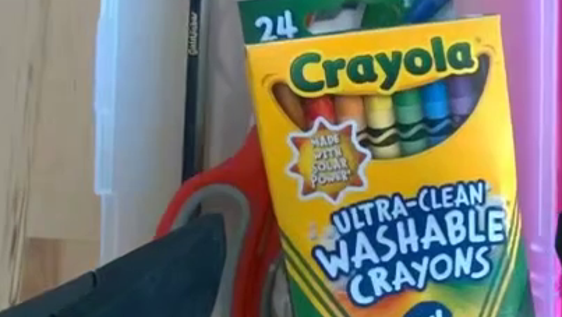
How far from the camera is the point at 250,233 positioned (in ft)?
0.476

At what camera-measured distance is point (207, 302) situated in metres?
0.101

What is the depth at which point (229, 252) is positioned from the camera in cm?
14.6

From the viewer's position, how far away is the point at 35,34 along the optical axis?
0.174 m

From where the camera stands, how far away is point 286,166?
117 millimetres

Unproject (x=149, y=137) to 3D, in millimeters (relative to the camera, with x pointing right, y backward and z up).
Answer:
(-46, -171, 7)

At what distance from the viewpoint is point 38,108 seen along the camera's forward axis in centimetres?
17.3

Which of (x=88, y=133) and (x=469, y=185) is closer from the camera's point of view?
(x=469, y=185)

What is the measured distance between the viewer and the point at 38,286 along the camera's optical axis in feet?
0.566

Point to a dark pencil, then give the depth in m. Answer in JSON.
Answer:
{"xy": [194, 27], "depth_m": 0.170}

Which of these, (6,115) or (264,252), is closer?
(264,252)

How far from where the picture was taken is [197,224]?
103 mm

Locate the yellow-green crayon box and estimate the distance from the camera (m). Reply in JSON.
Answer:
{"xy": [388, 196], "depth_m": 0.117}

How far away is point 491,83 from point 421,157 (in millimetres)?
29

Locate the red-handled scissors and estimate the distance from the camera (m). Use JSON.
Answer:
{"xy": [236, 306], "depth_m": 0.147}

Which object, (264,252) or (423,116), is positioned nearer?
(423,116)

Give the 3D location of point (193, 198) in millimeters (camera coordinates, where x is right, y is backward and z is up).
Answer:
(-27, -148, -13)

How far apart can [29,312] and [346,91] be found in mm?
80

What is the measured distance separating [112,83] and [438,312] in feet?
0.365

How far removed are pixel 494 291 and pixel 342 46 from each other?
79mm
